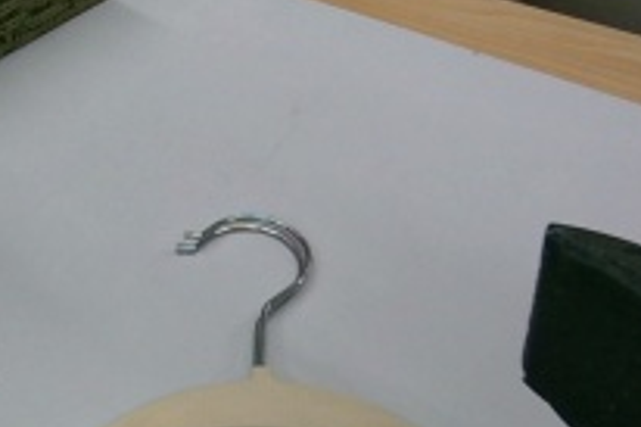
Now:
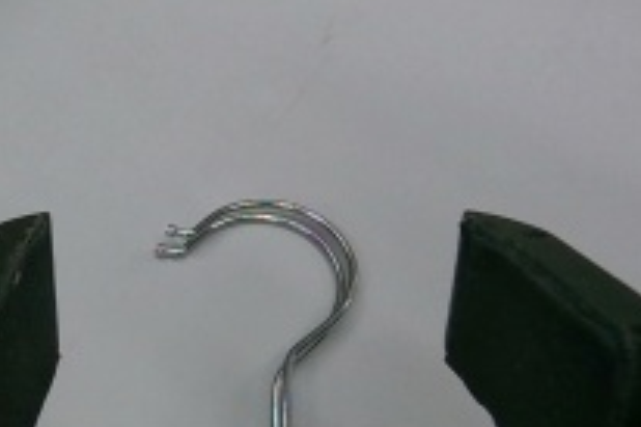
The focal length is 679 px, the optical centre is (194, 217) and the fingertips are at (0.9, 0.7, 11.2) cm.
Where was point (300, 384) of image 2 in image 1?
[274, 327]
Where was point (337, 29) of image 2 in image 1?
[302, 106]
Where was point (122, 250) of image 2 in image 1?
[151, 250]
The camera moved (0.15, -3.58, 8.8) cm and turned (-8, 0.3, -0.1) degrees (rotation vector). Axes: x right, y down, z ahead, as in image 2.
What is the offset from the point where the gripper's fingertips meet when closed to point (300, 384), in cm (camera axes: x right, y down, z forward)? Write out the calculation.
Match in image 1: (274, 327)
Lens distortion: small
Without the rotation = (274, 327) rotated by (8, -0.3, 0.1) degrees = (269, 231)
Parallax in y = 231 - 384 = -153 px
Pixels from centre = 231 - 217 = 14 px
Depth = (focal length * move down - pixels from centre * move ahead) / parallax = (679 * (-3.58) - 14 * 8.8) / (-153) = (-2430.82 - 123.2) / (-153) = -2554.02 / (-153) = 16.7 cm
Right of the camera = (x - centre x) * depth / focal length = (300 - 194) * 16.7 / 679 = 2.6 cm
Down from the camera = (y - centre y) * depth / focal length = (384 - 217) * 16.7 / 679 = 4.1 cm
Offset = (right, down, depth) - fingertips = (2.6, 4.1, 16.7) - (0.9, 0.7, 11.2) = (1.7, 3.4, 5.5) cm
Is that point where the fingertips would close? no
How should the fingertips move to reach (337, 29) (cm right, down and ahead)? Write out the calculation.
Match in image 1: (302, 106)
Lens distortion: small
Without the rotation = (302, 106) rotated by (8, -0.3, 0.1) degrees = (302, 6)
Parallax in x = 302 - 337 = -35 px
Pixels from centre = 302 - 194 = 108 px
Depth = (focal length * move right - pixels from centre * move ahead) / parallax = (679 * 0.15 - 108 * 8.8) / (-35) = (101.85 - 950.4) / (-35) = -848.55 / (-35) = 24.2 cm
Right of the camera = (x - centre x) * depth / focal length = (337 - 194) * 24.2 / 679 = 5.1 cm
Down from the camera = (y - centre y) * depth / focal length = (29 - 217) * 24.2 / 679 = -6.7 cm
Offset = (right, down, depth) - fingertips = (5.1, -6.7, 24.2) - (0.9, 0.7, 11.2) = (4.2, -7.4, 13.0) cm
Is that point where the fingertips would close? no
